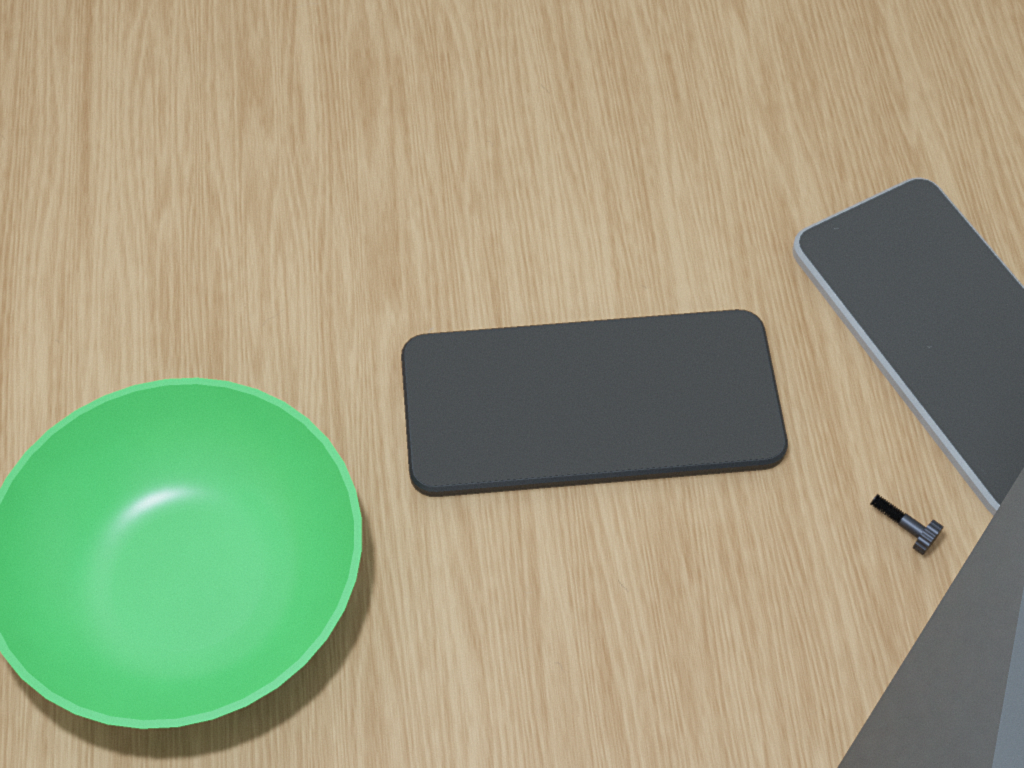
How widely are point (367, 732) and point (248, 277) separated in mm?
216

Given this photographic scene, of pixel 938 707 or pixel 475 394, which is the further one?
pixel 475 394

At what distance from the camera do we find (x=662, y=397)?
2.187ft

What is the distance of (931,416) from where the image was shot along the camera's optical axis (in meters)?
0.662

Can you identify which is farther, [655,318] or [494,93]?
[494,93]

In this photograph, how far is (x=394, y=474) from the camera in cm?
65.8

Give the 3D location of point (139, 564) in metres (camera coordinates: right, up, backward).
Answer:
(-0.149, -0.072, -0.633)

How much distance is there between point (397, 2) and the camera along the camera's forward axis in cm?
78.8

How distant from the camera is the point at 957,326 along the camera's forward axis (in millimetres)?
684

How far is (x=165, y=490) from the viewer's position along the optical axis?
64.7 centimetres

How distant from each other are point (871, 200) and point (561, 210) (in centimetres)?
14.0

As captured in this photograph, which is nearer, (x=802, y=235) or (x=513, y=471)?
(x=513, y=471)

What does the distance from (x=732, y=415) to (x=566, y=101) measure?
0.187 m

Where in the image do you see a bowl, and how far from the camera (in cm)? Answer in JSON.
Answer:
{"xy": [174, 552], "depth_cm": 63.5}

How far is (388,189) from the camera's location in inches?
28.76

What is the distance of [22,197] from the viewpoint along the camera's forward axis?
2.388 ft

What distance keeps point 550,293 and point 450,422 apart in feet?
0.269

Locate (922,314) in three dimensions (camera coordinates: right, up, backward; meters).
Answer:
(0.178, 0.030, -0.687)
